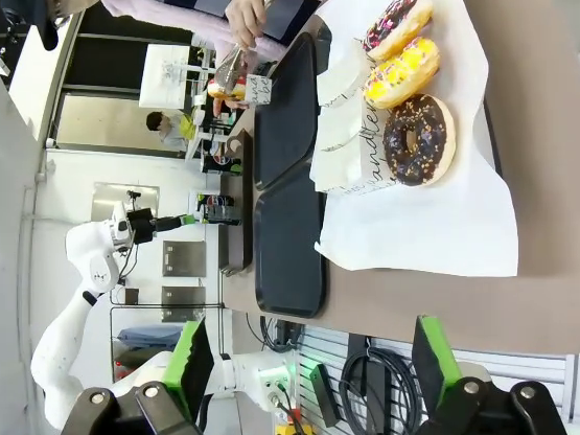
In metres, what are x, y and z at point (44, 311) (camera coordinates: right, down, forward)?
(-2.621, 0.989, 3.372)

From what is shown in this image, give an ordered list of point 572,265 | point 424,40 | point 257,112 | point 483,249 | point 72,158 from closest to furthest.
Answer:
1. point 572,265
2. point 483,249
3. point 424,40
4. point 257,112
5. point 72,158

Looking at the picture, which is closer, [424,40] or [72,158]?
[424,40]

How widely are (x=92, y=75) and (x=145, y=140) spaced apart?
1.048 m

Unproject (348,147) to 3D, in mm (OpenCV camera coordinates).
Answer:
(69, -83, 444)

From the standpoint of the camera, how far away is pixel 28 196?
10.868 ft

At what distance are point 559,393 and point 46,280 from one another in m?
4.276

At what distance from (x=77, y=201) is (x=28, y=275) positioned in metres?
0.982

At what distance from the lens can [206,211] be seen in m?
1.053

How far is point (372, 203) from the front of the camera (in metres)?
0.437

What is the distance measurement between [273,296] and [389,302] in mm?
371

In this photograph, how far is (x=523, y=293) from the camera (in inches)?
10.31

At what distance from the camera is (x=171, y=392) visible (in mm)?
95

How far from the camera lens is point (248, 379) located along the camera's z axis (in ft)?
3.333

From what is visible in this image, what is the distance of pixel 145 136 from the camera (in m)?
3.958

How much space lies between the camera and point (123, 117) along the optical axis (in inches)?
152.94

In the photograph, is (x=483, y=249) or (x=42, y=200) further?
(x=42, y=200)

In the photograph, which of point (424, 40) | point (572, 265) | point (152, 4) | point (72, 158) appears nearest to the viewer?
point (572, 265)

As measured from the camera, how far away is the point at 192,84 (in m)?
2.986

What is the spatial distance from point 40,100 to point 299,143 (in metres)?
3.799

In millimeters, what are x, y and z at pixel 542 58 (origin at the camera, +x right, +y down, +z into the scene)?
(206, -132, 243)

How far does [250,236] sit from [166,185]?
3.345m

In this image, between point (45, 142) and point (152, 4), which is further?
point (45, 142)
